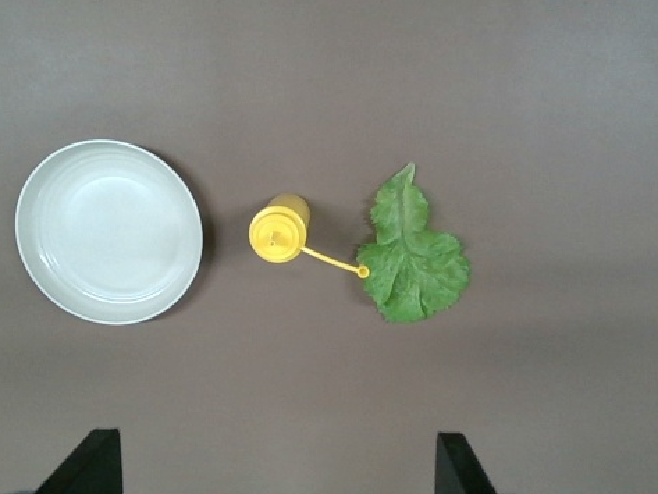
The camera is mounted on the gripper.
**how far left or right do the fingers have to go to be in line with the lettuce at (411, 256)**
right 112 mm

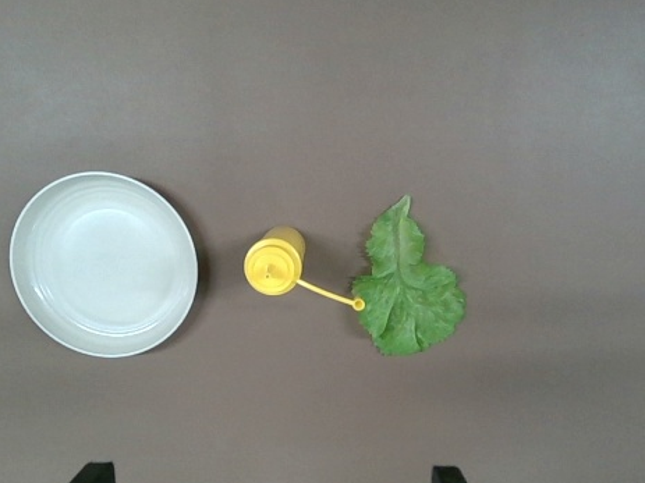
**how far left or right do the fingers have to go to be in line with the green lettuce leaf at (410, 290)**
right 117 mm

